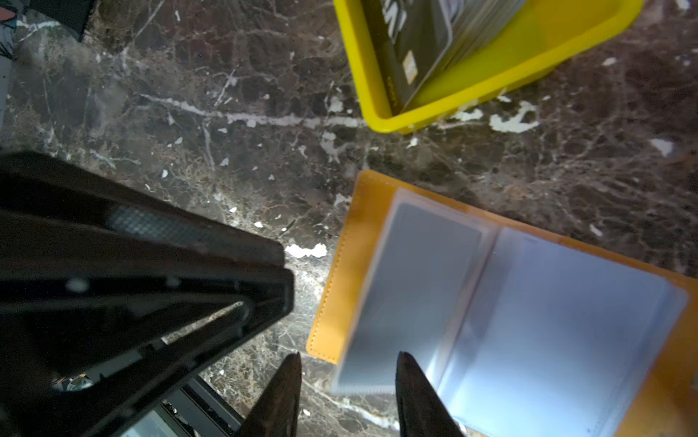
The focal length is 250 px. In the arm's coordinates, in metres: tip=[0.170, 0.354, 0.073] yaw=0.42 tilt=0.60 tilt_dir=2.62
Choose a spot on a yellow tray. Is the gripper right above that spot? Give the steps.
Yellow tray: pixel (553, 29)
Where the gripper would land: (358, 347)
Offset right in the image ≈ 0.081 m
Offset up in the image ≈ 0.133 m
Image right, in the arm's axes = (cos(yaw), sin(yaw)) = (cos(0.42), sin(0.42)) = (0.913, 0.408)
Image up, in the arm's axes = (-sin(yaw), cos(yaw)) = (-0.408, 0.913)
Move = offset right × image right + offset up × image up = 0.081 × (0.913, 0.408) + 0.133 × (-0.408, 0.913) = (0.020, 0.154) m
Target = tip + move = (0.170, 0.354) + (0.020, 0.154) = (0.190, 0.508) m
Distance to move = √(0.020² + 0.154²) = 0.155 m
Lined up (within 0.02 m)? 0.155 ≥ 0.02, so no
